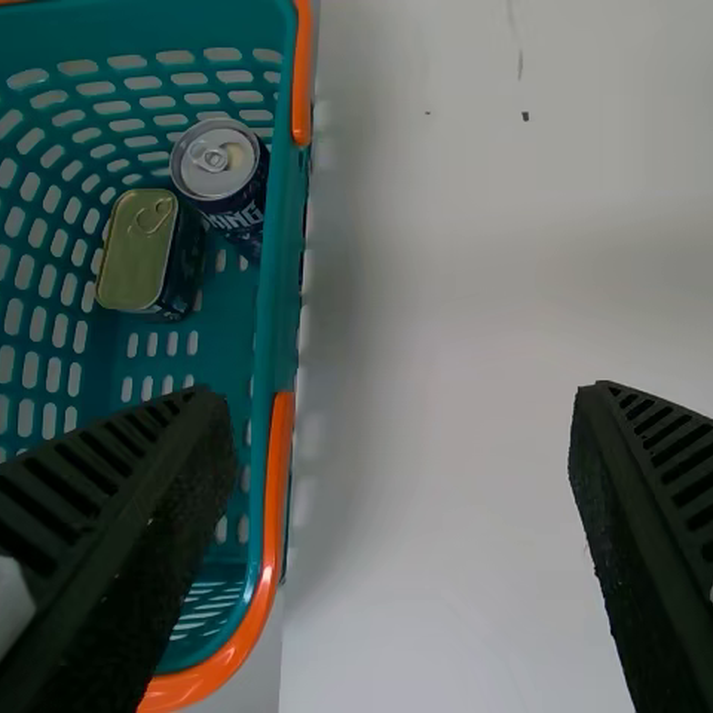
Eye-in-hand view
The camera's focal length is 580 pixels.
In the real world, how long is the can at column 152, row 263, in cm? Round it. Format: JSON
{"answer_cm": 10}

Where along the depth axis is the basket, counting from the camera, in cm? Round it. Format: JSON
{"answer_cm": 40}

